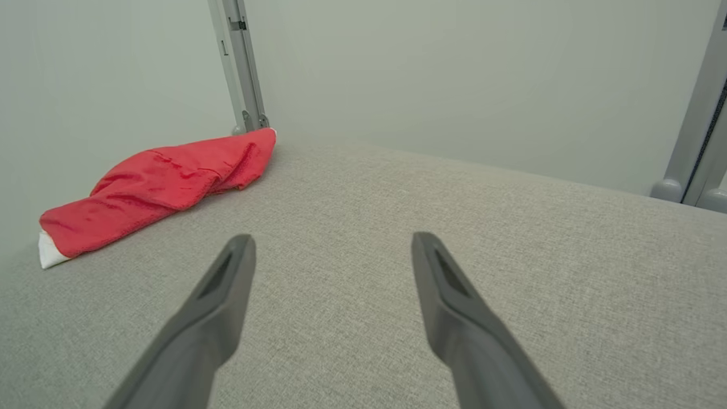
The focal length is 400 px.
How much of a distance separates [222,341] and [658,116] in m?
0.782

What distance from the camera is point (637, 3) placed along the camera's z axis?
61.6 cm

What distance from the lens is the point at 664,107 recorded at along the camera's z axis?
65.5 centimetres

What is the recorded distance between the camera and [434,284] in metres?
0.092

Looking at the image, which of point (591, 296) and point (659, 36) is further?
point (659, 36)

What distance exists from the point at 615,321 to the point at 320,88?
0.866 meters

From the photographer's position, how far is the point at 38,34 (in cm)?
63.1

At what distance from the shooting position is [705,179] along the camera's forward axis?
2.187 ft

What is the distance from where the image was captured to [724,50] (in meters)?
0.589

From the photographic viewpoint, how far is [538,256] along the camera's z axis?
322 millimetres

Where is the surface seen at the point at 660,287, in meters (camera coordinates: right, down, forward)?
(0.201, 0.057, 0.287)

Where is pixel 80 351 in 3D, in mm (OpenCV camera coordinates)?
(-218, 114, 278)

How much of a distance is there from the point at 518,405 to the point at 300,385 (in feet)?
0.651

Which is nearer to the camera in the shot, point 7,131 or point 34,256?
point 34,256

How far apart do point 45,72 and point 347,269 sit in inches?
28.19

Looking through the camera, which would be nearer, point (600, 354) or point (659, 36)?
point (600, 354)

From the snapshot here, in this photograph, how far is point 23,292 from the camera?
1.120ft

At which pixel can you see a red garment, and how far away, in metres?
[159,187], 0.413 metres
